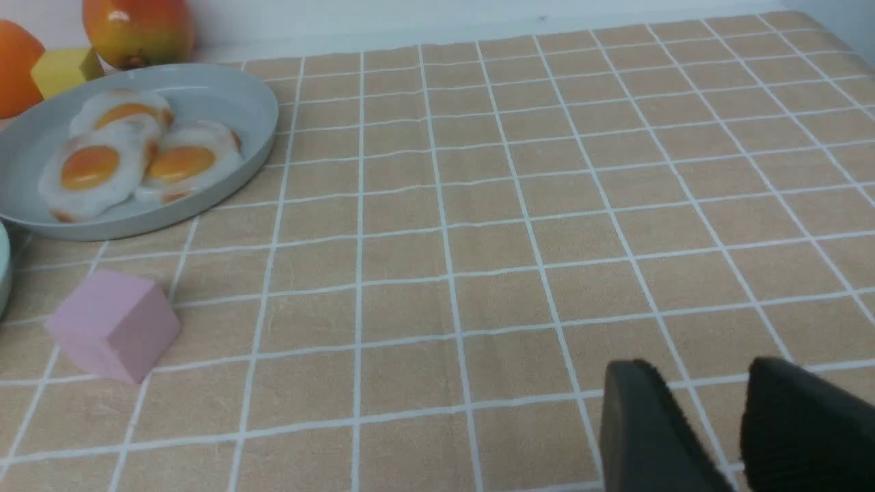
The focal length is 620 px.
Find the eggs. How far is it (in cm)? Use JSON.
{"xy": [88, 167], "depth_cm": 38.2}
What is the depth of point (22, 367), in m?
0.293
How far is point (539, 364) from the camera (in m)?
0.279
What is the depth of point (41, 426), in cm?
26.9
